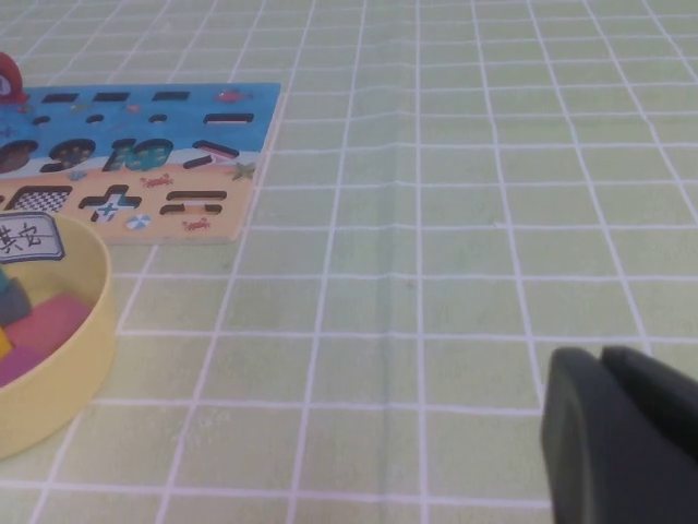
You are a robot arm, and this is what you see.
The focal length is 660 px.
How far is the yellow bowl at (x=76, y=360) from me, looking through this camera?
(A) 27.4 cm (B) 46.2 cm (C) 9.7 cm (D) 16.3 cm
A
How far is pixel (x=479, y=391) from me, looking through this camera?
(A) 26.8 cm (B) 14.5 cm
A
How far is pixel (x=316, y=204) from me, looking through this camera?
(A) 37.5 cm (B) 4.0 cm (C) 8.5 cm (D) 17.8 cm
A
How far is pixel (x=510, y=465) from me, looking through this camera?
(A) 24.2 cm (B) 15.0 cm
A
How far is pixel (x=275, y=235) from me, looking through this camera?
(A) 4.0 cm (B) 8.3 cm (C) 17.2 cm (D) 35.7 cm
D
